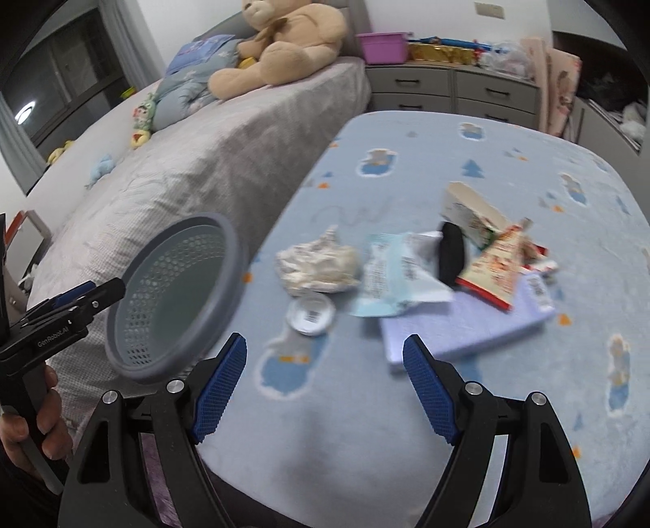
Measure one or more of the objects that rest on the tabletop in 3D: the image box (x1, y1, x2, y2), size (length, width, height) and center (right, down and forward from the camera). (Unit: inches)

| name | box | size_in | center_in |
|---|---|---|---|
| crumpled white tissue | [276, 226, 360, 296] | [3.0, 2.1, 1.5] | [-0.2, 0.3, 9.0] |

